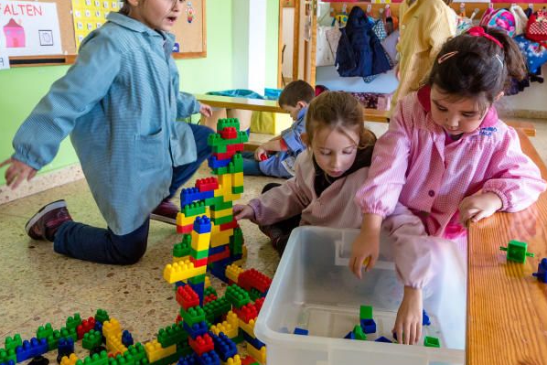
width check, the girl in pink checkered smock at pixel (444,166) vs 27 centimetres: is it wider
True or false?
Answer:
True.
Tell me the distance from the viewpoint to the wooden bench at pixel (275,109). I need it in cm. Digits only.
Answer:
277.3
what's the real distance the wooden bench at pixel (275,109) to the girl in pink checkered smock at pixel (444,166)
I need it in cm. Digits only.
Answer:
146.8
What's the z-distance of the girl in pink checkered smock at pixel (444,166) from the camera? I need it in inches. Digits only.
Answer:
54.1
